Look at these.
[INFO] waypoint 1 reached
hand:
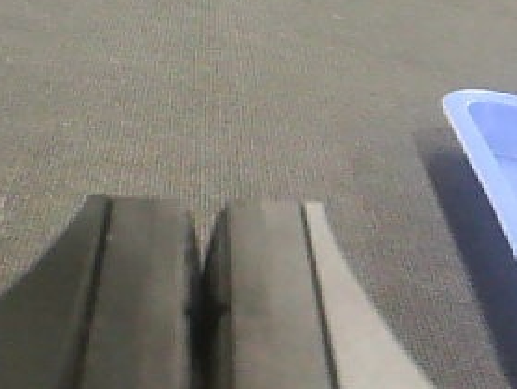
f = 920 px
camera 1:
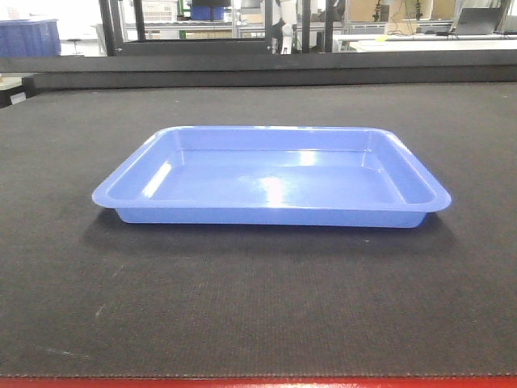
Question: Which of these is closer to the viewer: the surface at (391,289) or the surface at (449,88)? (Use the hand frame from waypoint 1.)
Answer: The surface at (391,289).

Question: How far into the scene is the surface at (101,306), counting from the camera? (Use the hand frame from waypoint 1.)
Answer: 8.9 centimetres.

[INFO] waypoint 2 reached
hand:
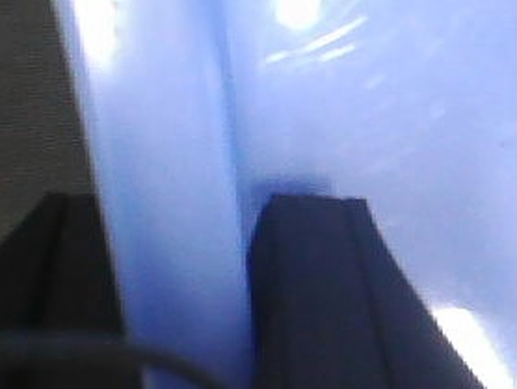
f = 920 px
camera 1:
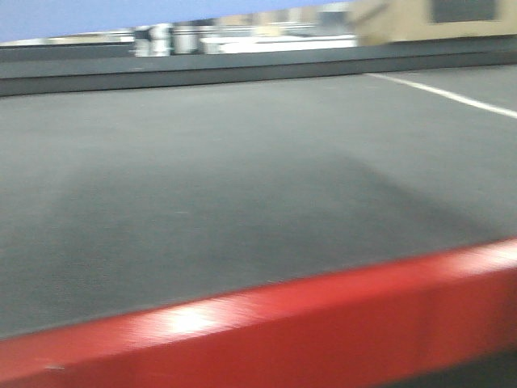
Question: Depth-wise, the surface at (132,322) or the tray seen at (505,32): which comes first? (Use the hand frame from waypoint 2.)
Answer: The surface at (132,322).

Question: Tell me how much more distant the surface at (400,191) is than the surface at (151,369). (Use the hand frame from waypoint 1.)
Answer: 41.5 centimetres.

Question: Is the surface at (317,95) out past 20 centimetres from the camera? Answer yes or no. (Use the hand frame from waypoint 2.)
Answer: No.

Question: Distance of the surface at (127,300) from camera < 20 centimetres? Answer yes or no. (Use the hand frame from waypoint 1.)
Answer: Yes.

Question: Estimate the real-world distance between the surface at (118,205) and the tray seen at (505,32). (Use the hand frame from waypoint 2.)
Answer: 6.8 centimetres.

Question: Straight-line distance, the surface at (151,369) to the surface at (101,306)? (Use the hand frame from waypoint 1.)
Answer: 1.0 centimetres.

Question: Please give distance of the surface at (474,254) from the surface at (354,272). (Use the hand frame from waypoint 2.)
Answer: 5.7 centimetres.

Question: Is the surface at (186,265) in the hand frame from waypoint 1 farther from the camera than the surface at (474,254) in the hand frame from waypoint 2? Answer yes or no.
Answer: No.

